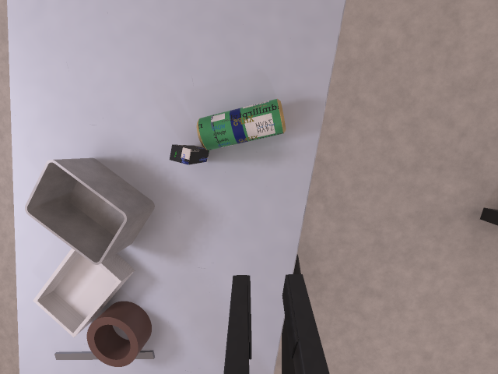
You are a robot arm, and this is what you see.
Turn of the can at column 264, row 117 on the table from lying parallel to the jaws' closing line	12°
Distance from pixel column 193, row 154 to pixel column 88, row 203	0.275 metres
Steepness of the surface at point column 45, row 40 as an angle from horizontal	0°
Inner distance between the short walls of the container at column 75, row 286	0.161 metres
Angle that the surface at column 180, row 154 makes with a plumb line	90°
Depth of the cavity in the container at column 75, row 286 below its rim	0.035 metres
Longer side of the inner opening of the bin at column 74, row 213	0.150 metres
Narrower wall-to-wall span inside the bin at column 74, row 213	0.102 metres
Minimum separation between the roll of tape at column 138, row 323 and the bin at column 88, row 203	0.125 metres
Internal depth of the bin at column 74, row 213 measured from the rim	0.078 metres
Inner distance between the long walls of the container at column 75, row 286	0.097 metres
